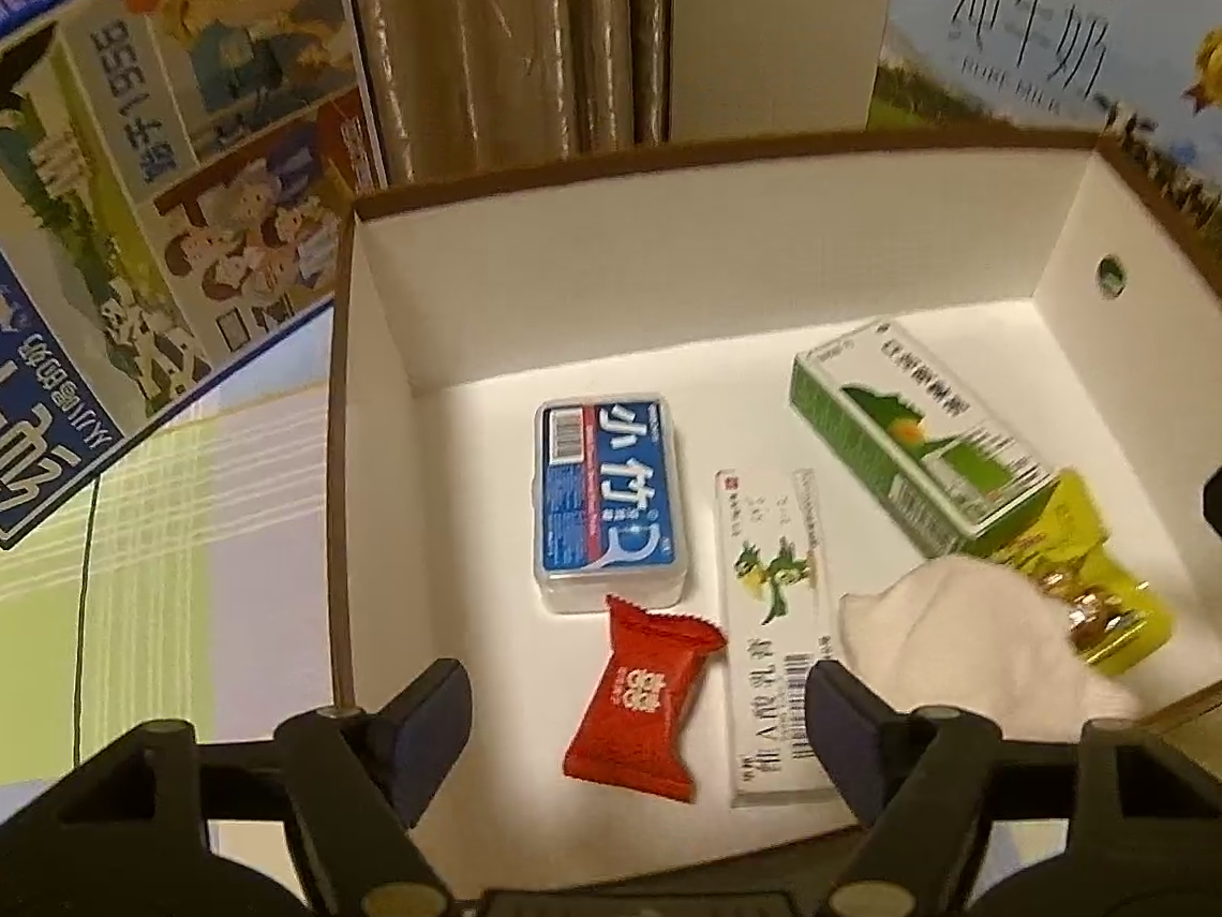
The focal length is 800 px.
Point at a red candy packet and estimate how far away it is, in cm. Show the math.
Pixel: (626, 741)
Endpoints: (626, 787), (670, 614)
Span in the image = √((670 - 626)² + (787 - 614)²) = 179 px
Actual span ≈ 6.3 cm
Distance from the camera = focal length · actual span / span in the image = 800 · 6.3 / 179 = 28.2 cm
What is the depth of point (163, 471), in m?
0.35
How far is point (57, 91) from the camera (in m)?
0.22
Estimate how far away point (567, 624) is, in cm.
30.9
